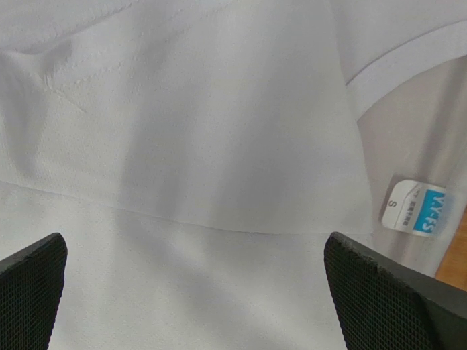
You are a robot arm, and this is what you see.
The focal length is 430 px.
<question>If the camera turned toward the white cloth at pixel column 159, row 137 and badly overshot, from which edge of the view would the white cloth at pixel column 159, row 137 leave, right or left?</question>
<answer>right</answer>
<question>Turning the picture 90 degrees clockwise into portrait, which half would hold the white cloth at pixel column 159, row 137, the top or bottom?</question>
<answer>top</answer>
